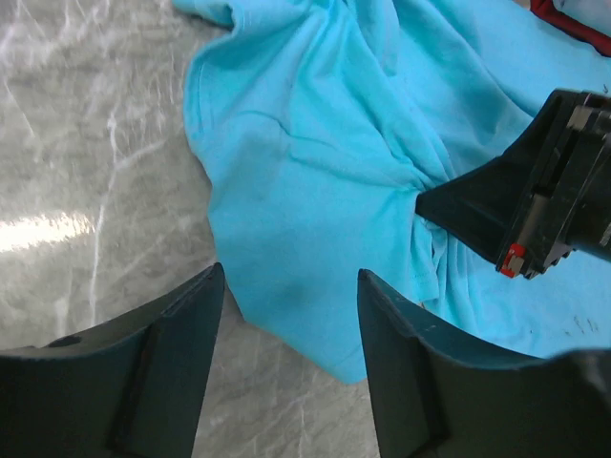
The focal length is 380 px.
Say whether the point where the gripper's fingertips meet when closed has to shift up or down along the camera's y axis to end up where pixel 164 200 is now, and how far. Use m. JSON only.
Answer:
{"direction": "up", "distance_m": 0.034}

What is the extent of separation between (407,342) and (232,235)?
0.154 m

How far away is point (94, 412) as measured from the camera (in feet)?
0.201

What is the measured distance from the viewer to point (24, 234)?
0.175 metres

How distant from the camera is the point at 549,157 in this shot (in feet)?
0.615

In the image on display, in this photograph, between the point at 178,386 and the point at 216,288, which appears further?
the point at 216,288

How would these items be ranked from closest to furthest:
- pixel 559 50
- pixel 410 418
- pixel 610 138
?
pixel 410 418, pixel 610 138, pixel 559 50

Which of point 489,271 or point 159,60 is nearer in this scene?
point 159,60

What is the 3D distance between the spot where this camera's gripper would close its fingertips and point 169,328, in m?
0.064

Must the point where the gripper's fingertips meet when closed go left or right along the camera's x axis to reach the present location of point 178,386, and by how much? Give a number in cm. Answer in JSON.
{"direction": "left", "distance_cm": 2.8}

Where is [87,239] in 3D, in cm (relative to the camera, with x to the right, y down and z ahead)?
(-10.9, 0.4, 18.7)

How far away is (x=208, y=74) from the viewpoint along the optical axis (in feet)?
0.705

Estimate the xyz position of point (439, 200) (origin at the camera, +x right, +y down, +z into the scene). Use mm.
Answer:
(94, -21, 258)

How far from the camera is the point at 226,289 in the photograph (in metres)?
0.217

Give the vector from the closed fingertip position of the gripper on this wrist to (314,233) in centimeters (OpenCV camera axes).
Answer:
(1.3, -1.7, 9.0)

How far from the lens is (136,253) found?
0.197 metres

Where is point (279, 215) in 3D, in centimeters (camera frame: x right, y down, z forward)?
(-1.5, -1.0, 23.0)

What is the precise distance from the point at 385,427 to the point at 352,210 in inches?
6.63

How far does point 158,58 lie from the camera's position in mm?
207

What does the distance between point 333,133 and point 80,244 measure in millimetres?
163

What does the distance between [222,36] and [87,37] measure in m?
0.073

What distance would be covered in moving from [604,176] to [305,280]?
164mm

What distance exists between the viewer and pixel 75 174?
18.6 cm

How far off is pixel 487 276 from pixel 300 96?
8.53 inches

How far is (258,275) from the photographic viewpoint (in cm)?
22.2

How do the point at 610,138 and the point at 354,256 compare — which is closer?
the point at 610,138

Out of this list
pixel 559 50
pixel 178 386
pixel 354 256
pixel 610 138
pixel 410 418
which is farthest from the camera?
pixel 559 50
